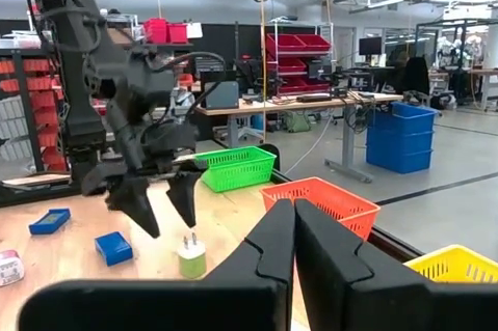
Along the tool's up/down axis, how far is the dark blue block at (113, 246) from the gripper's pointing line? down 21.6 cm
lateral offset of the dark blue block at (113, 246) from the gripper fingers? left 20.9 cm
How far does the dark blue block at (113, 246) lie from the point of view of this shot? 45.4 cm
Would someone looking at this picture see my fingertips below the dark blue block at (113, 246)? no
